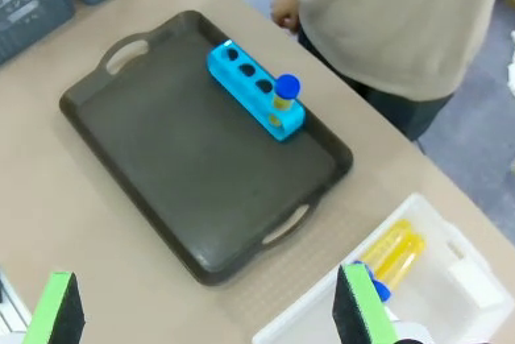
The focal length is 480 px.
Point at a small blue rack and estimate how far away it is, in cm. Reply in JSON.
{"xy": [240, 74], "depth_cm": 69.8}
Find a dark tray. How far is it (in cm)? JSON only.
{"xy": [224, 190], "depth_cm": 68.2}
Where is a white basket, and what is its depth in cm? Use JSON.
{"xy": [451, 293], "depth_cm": 58.9}
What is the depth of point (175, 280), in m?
0.635
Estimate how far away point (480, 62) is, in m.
1.814
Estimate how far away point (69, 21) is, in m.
0.854
